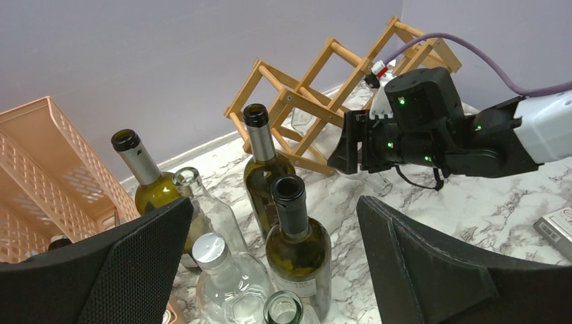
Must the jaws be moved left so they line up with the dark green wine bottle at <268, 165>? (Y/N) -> Y
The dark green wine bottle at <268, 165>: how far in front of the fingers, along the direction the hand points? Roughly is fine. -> ~16 centimeters
